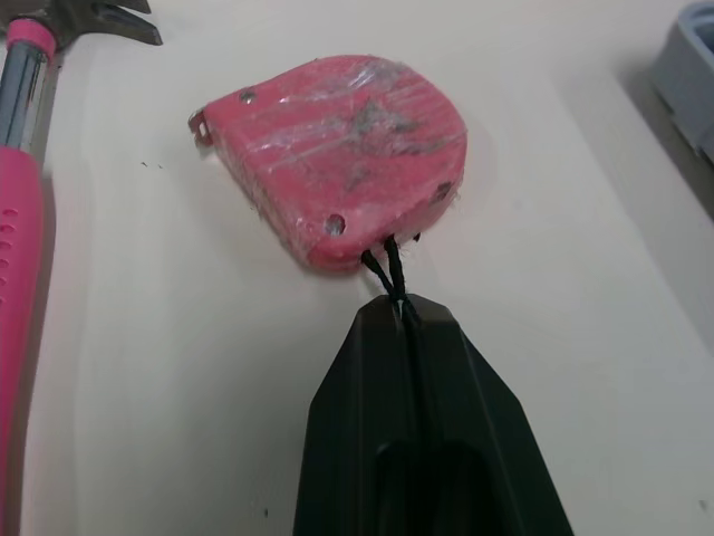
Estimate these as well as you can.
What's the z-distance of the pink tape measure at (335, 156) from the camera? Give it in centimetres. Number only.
10.7
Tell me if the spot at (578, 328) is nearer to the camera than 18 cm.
yes
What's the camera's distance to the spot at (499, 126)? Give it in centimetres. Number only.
12.2
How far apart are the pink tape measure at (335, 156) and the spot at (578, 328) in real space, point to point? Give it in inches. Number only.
2.7
